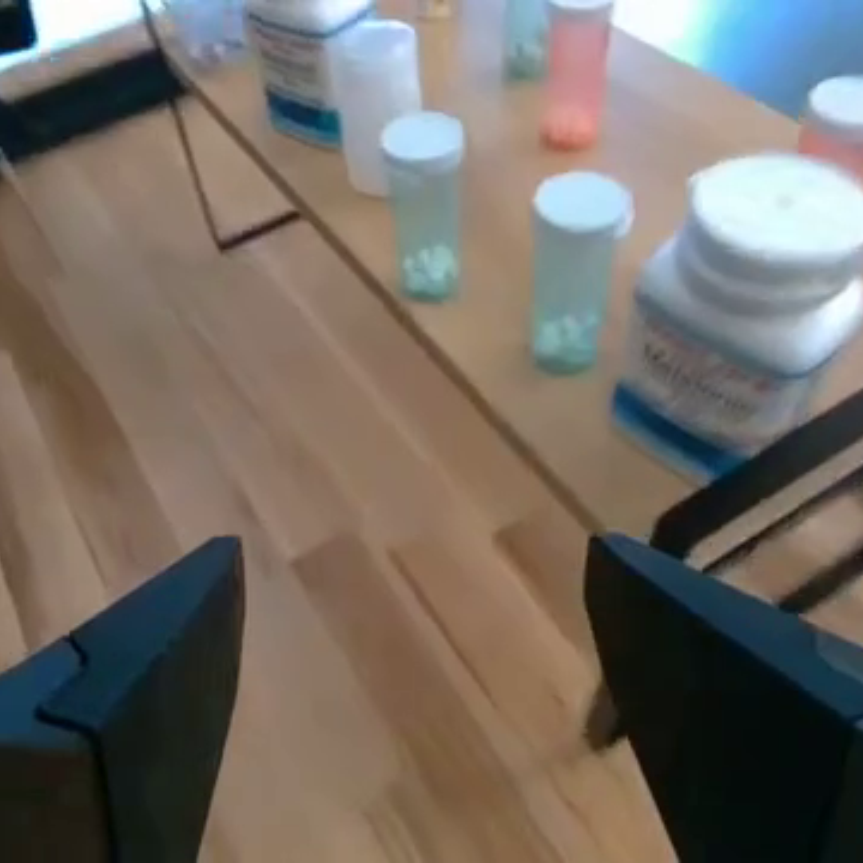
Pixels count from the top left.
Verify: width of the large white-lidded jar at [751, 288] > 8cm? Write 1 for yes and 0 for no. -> 0
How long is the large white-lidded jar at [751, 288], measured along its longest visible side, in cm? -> roughly 8.6cm
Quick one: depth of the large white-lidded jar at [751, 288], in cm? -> roughly 17.2cm
